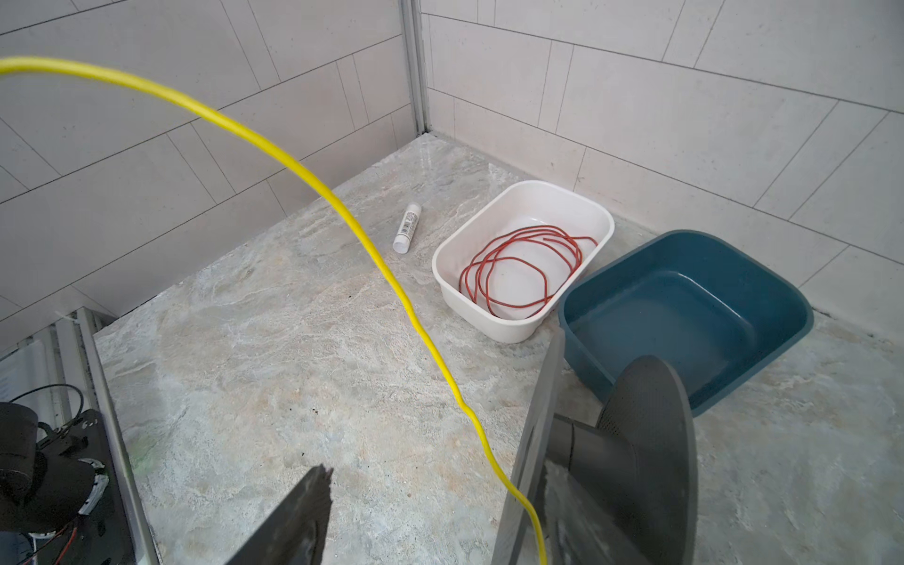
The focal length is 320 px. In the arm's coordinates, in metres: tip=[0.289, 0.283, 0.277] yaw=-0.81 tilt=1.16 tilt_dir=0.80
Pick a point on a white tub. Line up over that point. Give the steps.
White tub: pixel (479, 313)
Where the gripper would land: (457, 553)
Gap right in the image ≈ 0.037 m
Gap up in the image ≈ 0.207 m
Image right, in the arm's axes = (cos(yaw), sin(yaw)) = (cos(-0.81), sin(-0.81)) = (0.689, -0.724)
Image up, in the arm's axes = (-sin(yaw), cos(yaw)) = (0.724, 0.689)
Move = gap right * image right + gap up * image up = 0.037 * (0.689, -0.724) + 0.207 * (0.724, 0.689) = (0.175, 0.116) m
Goal = tip + move = (0.289, 0.283) + (0.175, 0.116) = (0.464, 0.399) m
Distance to move = sqrt(0.175^2 + 0.116^2) = 0.210 m
Lined up to begin with (within 0.02 m)? 0.210 >= 0.02, so no
